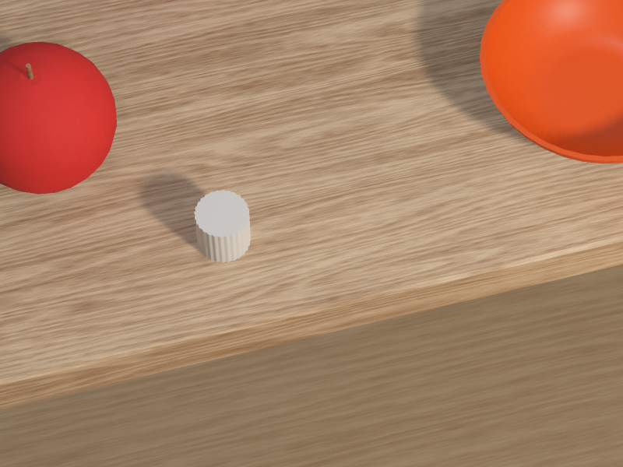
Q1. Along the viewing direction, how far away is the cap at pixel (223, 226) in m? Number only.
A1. 0.942

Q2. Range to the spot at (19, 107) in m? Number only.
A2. 0.926

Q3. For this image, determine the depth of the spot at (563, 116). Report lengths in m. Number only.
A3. 1.002

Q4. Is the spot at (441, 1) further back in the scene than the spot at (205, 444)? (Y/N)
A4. N.

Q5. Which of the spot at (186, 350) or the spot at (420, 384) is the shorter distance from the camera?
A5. spot at (186, 350)

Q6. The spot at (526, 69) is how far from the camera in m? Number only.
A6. 1.014

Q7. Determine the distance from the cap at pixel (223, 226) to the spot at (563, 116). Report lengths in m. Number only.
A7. 0.197

